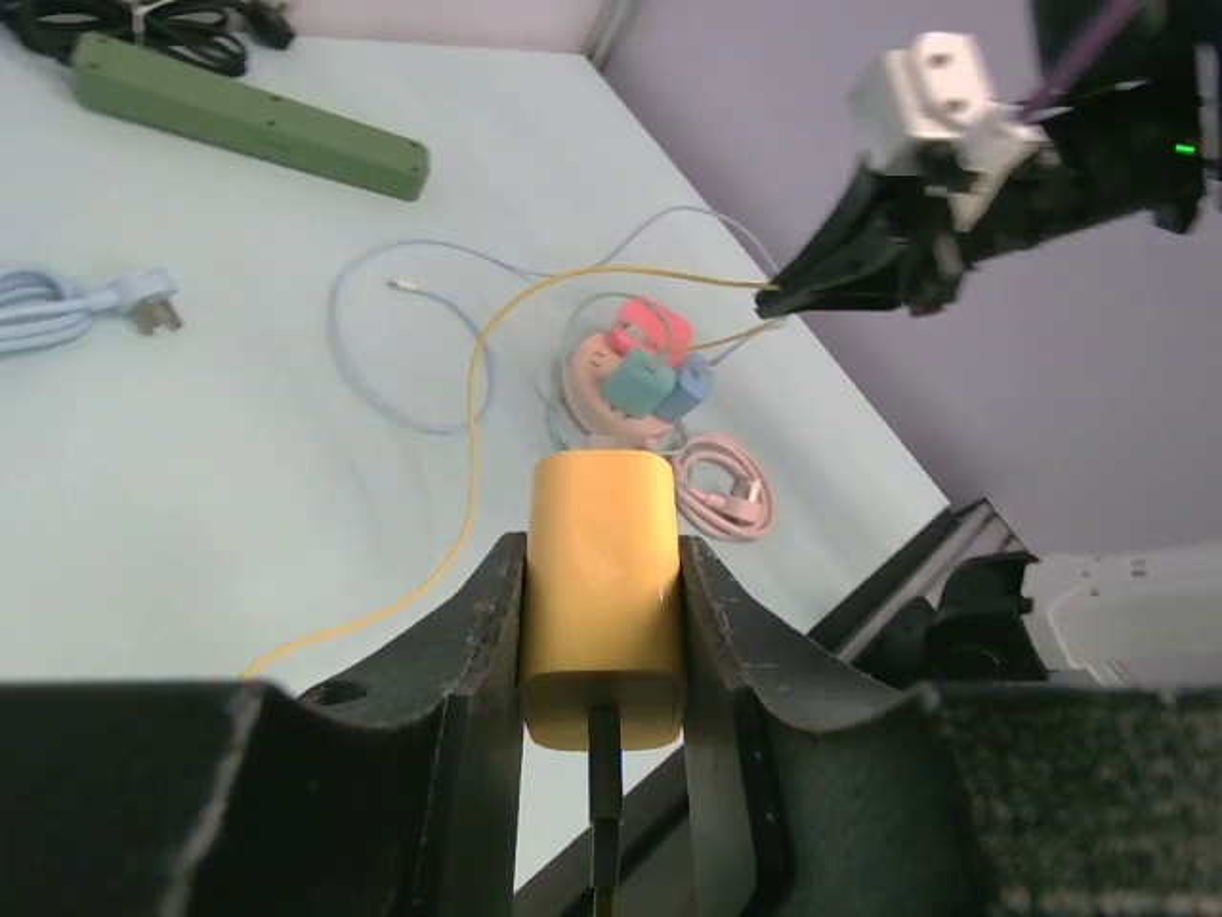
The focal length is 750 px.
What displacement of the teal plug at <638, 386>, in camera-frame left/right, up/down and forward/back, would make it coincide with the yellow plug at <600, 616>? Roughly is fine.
left by 2 cm, down by 8 cm and back by 46 cm
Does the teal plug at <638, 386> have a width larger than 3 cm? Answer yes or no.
yes
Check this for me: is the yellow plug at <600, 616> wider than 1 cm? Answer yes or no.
yes
